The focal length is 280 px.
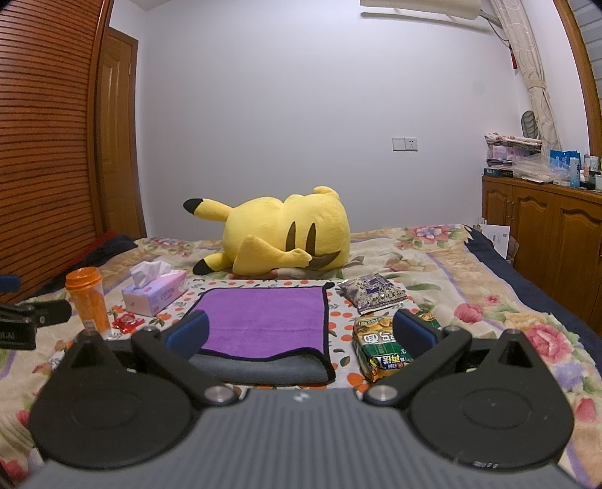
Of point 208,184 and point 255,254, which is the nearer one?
point 255,254

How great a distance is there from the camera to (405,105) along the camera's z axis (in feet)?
5.225

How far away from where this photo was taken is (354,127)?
1.676 metres

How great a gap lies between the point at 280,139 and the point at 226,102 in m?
0.484

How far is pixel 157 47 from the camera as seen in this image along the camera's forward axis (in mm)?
1598

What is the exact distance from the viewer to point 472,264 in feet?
2.454

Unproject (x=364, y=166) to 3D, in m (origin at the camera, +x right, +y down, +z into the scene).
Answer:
(0.406, -0.522, 1.739)

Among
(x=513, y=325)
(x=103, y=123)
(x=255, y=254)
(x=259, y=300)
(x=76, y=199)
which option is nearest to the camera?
(x=513, y=325)

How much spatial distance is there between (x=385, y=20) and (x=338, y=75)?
2.006 ft

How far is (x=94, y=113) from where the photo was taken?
2.705 ft

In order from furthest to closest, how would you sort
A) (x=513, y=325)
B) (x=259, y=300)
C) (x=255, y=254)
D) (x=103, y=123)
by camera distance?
(x=103, y=123) → (x=255, y=254) → (x=259, y=300) → (x=513, y=325)

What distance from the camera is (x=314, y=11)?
1.455m

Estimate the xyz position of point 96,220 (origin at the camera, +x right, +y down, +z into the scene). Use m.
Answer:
(-0.850, -0.108, 0.919)

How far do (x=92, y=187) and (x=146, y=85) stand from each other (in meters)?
1.385

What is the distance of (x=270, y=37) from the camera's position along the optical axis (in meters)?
1.539

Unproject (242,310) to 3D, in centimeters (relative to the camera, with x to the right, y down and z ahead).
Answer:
(-12.3, 13.1, 55.8)

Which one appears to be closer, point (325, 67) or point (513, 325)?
point (513, 325)

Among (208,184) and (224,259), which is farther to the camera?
(208,184)

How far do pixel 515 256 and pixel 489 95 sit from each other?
1177 mm

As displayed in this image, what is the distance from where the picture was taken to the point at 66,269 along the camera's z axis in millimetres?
709

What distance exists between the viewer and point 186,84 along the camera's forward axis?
5.512 feet

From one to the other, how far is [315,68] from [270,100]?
1.236ft

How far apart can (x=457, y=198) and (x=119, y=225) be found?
94.32 inches
